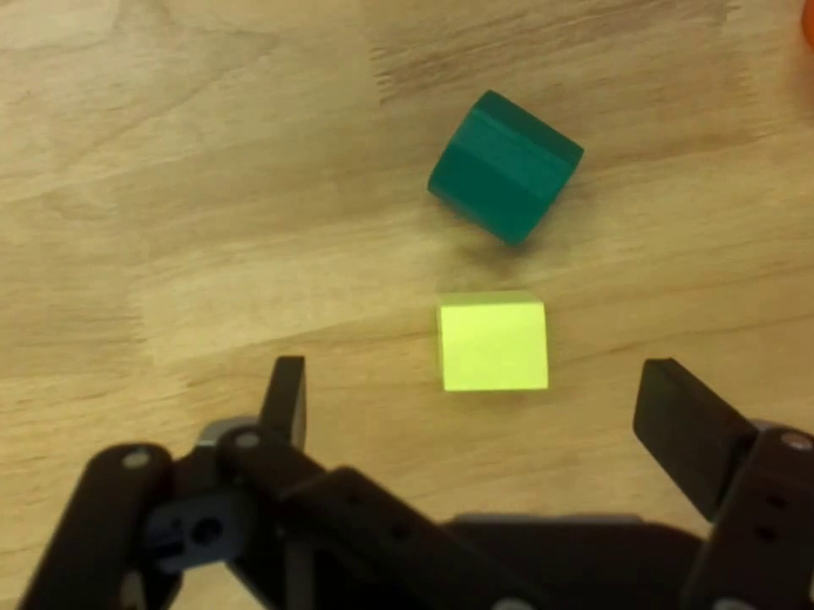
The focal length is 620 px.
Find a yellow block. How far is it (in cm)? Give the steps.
Pixel: (494, 345)
Endpoints: (439, 342), (546, 339)
Size in the image = sqrt((546 - 439)^2 + (342 - 339)^2) = 107 px
Physical size: about 3.5 cm
Distance from the camera = focal length * physical size / size in the image = 620 * 3.5 / 107 = 20.3 cm
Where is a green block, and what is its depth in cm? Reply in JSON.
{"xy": [507, 169], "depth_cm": 19.7}
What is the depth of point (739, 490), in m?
0.093
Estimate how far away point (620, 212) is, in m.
0.231
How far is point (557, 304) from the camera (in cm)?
23.3
